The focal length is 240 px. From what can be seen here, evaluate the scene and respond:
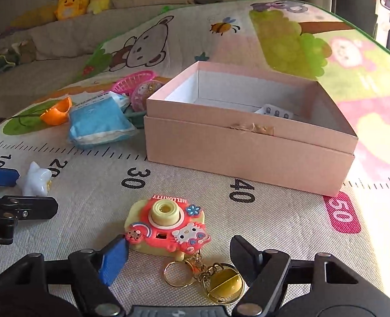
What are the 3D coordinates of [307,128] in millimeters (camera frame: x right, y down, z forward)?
(94, -27, 184)

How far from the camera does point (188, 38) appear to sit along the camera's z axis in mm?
598

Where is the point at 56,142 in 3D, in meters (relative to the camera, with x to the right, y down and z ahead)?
(-0.183, -0.025, 0.282)

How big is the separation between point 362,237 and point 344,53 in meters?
0.405

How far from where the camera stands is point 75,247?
0.510 feet

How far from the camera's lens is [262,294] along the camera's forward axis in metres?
0.061

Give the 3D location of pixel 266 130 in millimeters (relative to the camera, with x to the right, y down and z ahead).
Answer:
(60, -25, 195)

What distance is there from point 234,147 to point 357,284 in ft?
0.532

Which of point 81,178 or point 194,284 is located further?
point 81,178

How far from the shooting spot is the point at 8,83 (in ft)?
3.121

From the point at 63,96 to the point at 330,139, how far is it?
46.7 cm

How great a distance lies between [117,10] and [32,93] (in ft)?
2.285

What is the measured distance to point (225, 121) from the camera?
20.2 centimetres

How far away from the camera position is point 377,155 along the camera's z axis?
10.45 inches

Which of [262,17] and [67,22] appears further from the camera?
[67,22]

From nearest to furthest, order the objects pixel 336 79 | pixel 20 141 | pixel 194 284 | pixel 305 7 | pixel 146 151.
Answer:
pixel 194 284 < pixel 146 151 < pixel 20 141 < pixel 336 79 < pixel 305 7

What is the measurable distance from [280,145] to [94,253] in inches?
6.58

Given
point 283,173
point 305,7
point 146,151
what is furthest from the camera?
point 305,7

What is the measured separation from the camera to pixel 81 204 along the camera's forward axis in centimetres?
19.2

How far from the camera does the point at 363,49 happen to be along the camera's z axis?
0.383m

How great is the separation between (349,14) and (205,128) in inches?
40.24

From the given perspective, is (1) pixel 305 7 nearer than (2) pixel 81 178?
No

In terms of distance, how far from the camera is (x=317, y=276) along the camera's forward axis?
0.068 metres
